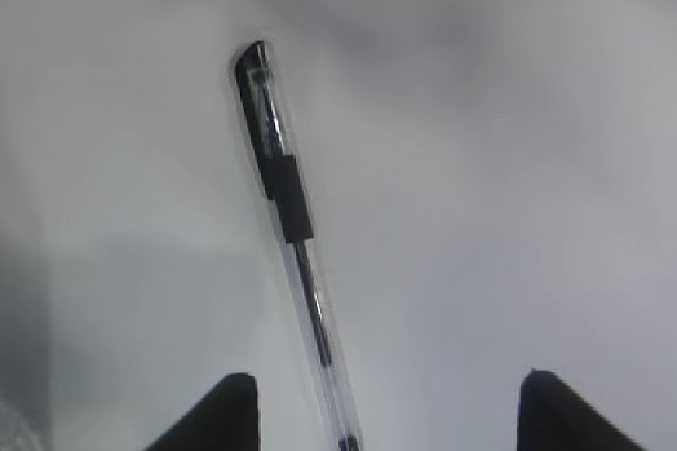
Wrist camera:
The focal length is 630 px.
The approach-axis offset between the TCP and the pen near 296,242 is 10.6 centimetres.
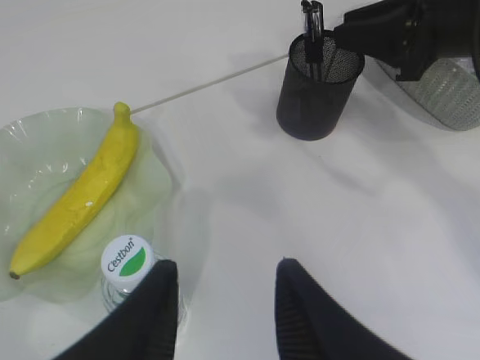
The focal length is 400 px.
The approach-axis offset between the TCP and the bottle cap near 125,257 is 11.3 centimetres.
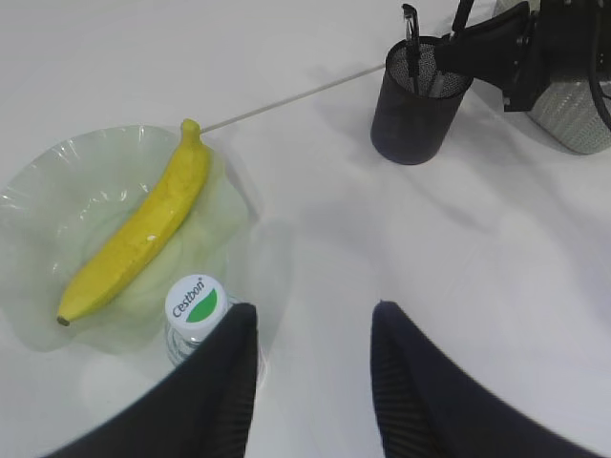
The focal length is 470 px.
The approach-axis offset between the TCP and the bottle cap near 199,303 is 11.1 centimetres.
